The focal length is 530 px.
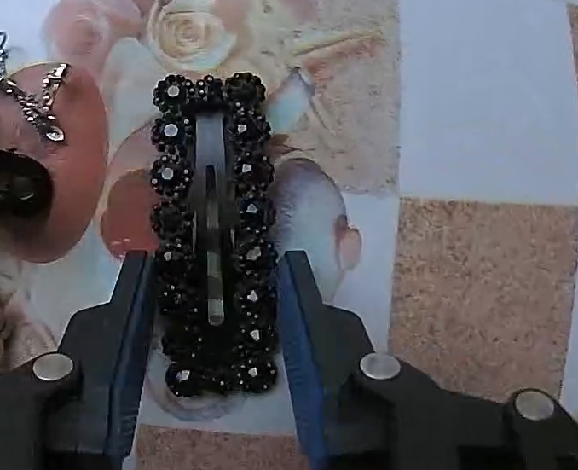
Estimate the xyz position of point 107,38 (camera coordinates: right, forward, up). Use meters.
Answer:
(-0.049, 0.128, 0.052)

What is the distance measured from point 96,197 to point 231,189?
3.6 centimetres

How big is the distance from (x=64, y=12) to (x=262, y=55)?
0.188 ft

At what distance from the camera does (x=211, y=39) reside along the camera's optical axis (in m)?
0.13

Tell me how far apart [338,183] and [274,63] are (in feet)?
0.12

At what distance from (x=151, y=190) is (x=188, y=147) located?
0.01 m

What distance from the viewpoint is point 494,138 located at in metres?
0.14

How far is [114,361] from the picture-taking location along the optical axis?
0.08 m

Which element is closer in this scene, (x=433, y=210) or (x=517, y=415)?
(x=517, y=415)

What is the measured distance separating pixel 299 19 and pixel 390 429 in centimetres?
10.8

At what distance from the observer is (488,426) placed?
2.86 inches

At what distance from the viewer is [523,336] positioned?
14.5cm

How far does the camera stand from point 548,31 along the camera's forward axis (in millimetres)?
145

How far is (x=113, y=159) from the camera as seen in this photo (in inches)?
5.10

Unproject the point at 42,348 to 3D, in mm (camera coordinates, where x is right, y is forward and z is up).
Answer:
(-64, 128, -33)

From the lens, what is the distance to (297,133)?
0.444ft

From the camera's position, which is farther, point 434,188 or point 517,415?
point 434,188

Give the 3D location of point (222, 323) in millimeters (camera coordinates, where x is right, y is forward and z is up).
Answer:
(-16, 127, -22)

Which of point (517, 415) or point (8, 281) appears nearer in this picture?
point (517, 415)

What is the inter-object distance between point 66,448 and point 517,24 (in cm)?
15.9

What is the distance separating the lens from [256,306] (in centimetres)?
12.8
